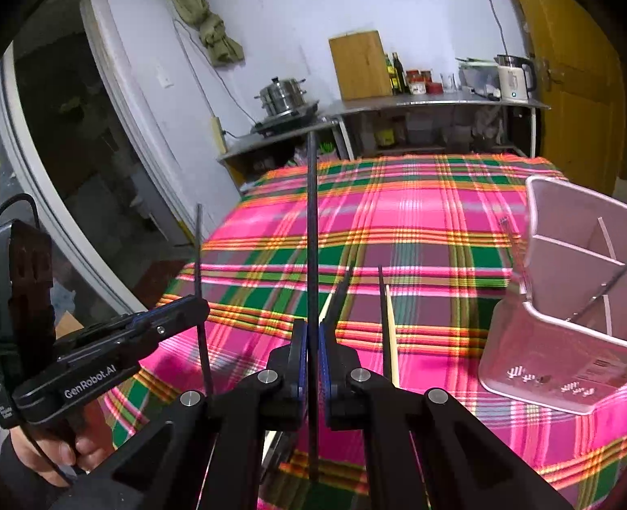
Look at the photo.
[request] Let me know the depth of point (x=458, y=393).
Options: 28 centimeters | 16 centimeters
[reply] 16 centimeters
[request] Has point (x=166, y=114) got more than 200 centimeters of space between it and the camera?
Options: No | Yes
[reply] No
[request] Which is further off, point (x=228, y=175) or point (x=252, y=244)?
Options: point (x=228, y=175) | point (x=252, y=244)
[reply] point (x=228, y=175)
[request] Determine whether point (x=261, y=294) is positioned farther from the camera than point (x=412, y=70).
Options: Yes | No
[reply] No
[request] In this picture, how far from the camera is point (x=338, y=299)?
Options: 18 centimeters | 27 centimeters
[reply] 27 centimeters
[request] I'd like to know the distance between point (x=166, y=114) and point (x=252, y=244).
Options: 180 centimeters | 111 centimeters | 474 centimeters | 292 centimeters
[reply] 111 centimeters
